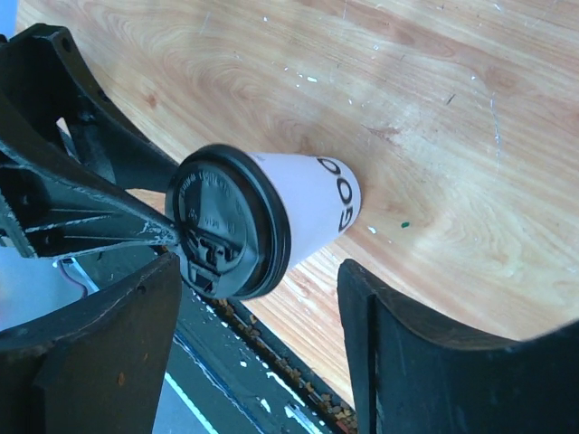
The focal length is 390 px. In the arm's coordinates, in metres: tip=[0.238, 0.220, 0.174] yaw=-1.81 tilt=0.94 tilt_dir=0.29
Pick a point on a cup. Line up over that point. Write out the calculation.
Cup: at (260, 207)
Going straight down, the gripper lands at: (394, 218)
Gap right in the picture ≈ -0.030 m
Gap up in the picture ≈ 0.016 m
Picture right, in the arm's axes = (cos(yaw), sin(yaw)) = (cos(-1.81), sin(-1.81)) = (-0.237, -0.972)
Picture up, in the arm's axes = (-sin(yaw), cos(yaw)) = (0.972, -0.237)
Move = gap right × picture right + gap up × picture up = -0.030 × (-0.237, -0.972) + 0.016 × (0.972, -0.237) = (0.023, 0.025) m
Goal = tip + move = (0.238, 0.220) + (0.023, 0.025) = (0.261, 0.245) m
Length of the move = √(0.023² + 0.025²) = 0.034 m
Lined up to begin with (within 0.02 m)? 0.034 ≥ 0.02, so no
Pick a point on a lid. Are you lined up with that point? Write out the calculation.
Lid: at (225, 212)
Going straight down, the gripper lands at: (394, 218)
Gap right in the picture ≈ -0.049 m
Gap up in the picture ≈ 0.014 m
Picture right, in the arm's axes = (cos(yaw), sin(yaw)) = (cos(-1.81), sin(-1.81)) = (-0.237, -0.972)
Picture up, in the arm's axes = (-sin(yaw), cos(yaw)) = (0.972, -0.237)
Move = gap right × picture right + gap up × picture up = -0.049 × (-0.237, -0.972) + 0.014 × (0.972, -0.237) = (0.025, 0.044) m
Goal = tip + move = (0.238, 0.220) + (0.025, 0.044) = (0.263, 0.264) m
Length of the move = √(0.025² + 0.044²) = 0.051 m
Lined up (within 0.02 m)? 0.051 ≥ 0.02, so no
